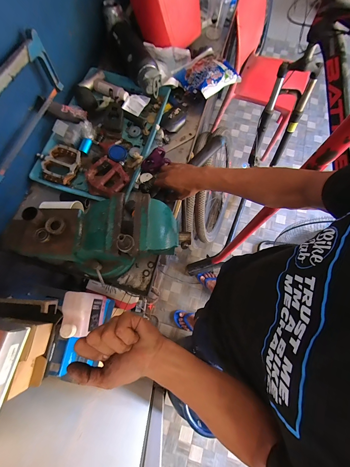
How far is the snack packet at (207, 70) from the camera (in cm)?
72.5
